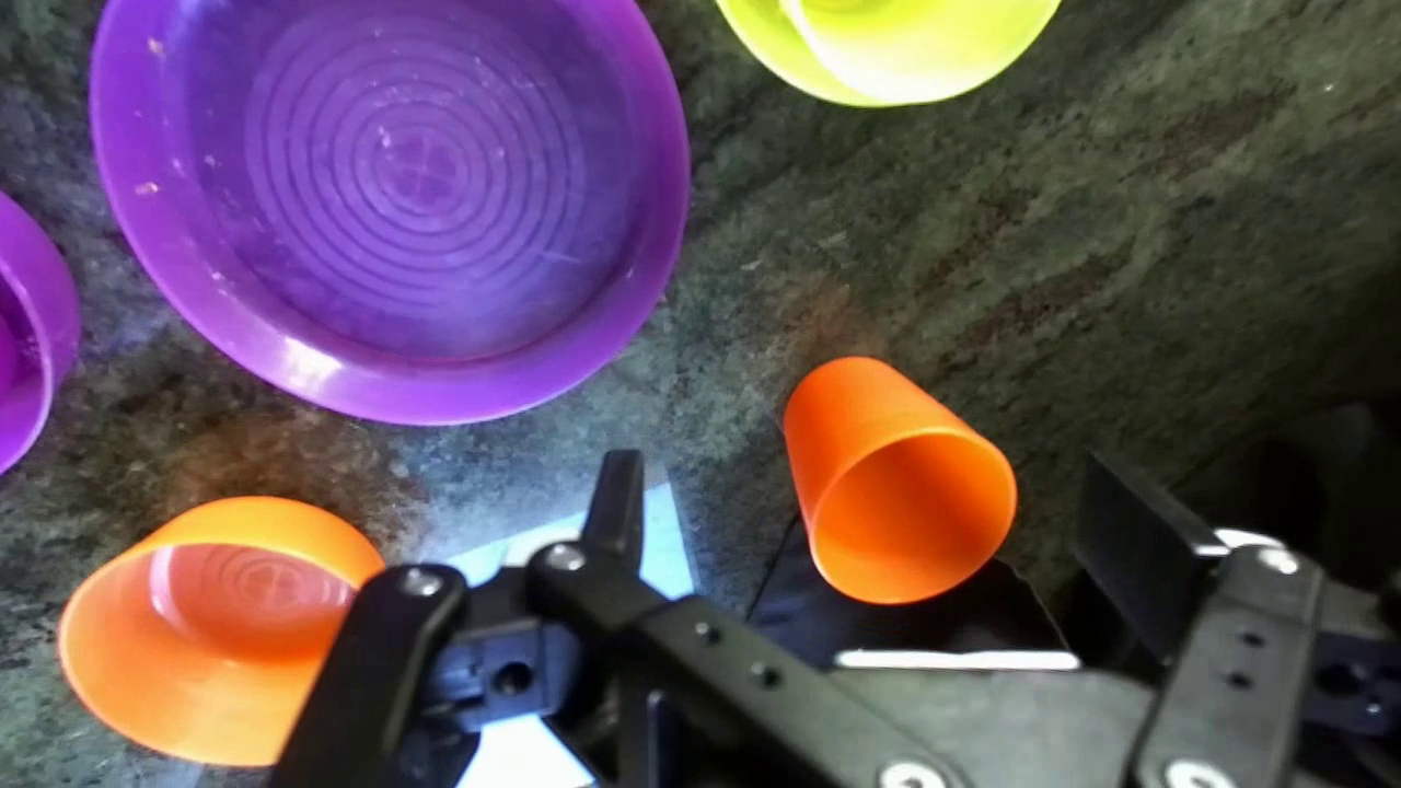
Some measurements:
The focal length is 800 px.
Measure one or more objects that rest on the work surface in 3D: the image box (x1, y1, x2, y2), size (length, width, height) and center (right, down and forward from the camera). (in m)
- orange plastic cup: [784, 357, 1017, 604], [0.076, 0.075, 0.084], [0.071, 0.027, 0.324] m

